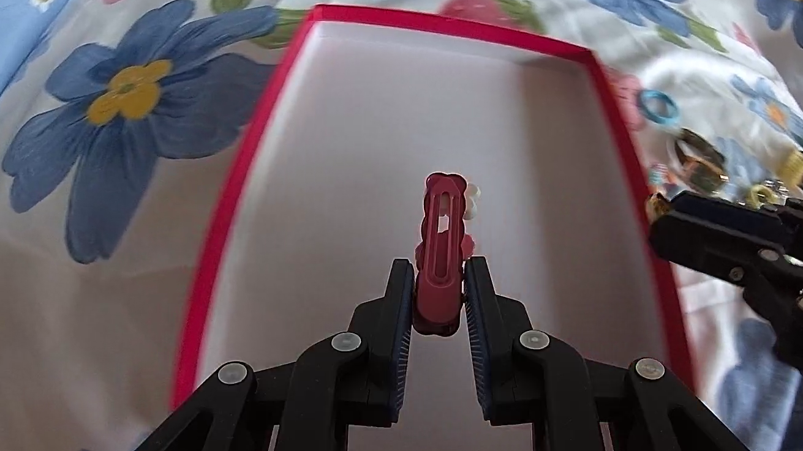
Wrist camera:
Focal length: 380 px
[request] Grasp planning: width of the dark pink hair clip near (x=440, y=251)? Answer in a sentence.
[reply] The width across the dark pink hair clip near (x=440, y=251) works out to 0.7 inches.
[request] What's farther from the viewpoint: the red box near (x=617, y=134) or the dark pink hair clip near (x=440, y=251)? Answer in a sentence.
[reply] Of the two, the red box near (x=617, y=134) and the dark pink hair clip near (x=440, y=251), the farther is the red box.
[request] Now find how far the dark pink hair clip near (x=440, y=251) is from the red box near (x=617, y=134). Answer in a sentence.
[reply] A straight line from the red box near (x=617, y=134) to the dark pink hair clip near (x=440, y=251) would be 6.4 inches long.
